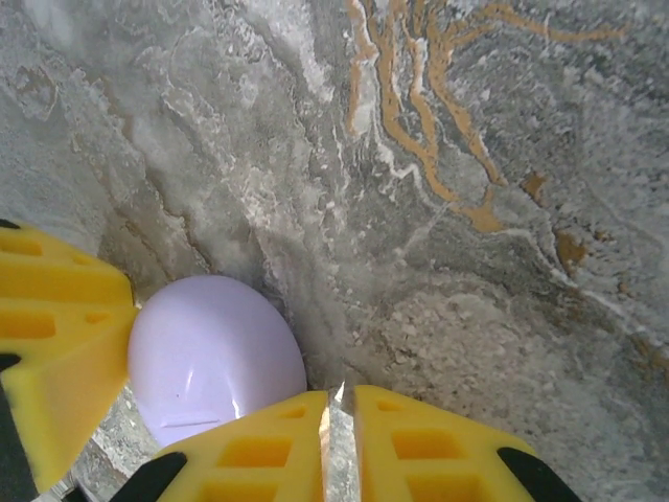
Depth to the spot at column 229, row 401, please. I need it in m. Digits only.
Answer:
0.084
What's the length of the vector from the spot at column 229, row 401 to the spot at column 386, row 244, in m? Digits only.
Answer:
0.046
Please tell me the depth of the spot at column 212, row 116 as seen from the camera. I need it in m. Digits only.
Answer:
0.100
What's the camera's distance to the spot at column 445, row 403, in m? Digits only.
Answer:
0.086
